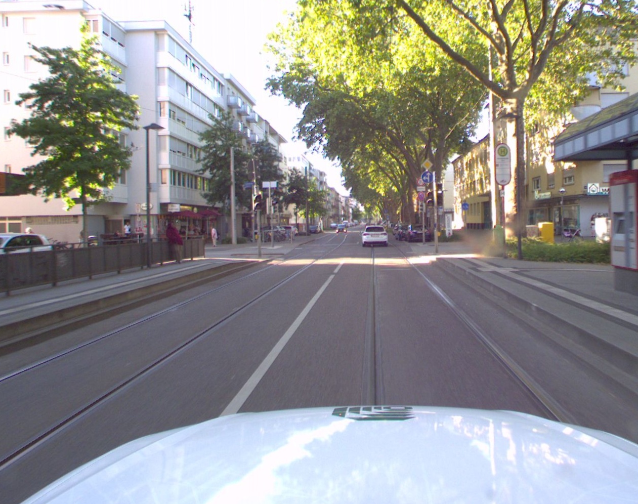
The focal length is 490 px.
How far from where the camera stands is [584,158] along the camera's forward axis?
8.08 m

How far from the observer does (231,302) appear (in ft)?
34.0

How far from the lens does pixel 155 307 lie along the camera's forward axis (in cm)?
1002

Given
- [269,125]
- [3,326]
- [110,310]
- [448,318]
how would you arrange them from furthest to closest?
1. [269,125]
2. [110,310]
3. [448,318]
4. [3,326]

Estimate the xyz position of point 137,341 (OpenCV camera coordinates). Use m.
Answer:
(-2.47, 1.20, 7.21)

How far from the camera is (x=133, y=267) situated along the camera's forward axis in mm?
15549

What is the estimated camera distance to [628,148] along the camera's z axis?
681 cm

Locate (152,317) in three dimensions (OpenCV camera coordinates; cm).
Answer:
(-295, 113, 929)

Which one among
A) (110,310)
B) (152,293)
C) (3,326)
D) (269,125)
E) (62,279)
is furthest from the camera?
(269,125)

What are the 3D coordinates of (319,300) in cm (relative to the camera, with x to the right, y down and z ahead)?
(6, 96, 1013)

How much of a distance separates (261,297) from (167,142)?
32496mm

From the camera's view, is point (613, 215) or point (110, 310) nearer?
point (613, 215)

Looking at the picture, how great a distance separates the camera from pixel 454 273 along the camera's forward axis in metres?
13.1

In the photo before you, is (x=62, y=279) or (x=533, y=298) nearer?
(x=533, y=298)

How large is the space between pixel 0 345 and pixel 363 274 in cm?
986

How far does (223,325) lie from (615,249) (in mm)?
6625

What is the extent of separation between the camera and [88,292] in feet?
33.8

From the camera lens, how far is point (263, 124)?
245ft

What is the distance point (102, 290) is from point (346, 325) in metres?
5.79

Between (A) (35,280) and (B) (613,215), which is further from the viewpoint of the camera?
(A) (35,280)

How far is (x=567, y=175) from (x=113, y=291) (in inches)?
1487

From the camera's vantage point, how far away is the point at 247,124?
63.5 meters

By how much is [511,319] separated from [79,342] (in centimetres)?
623
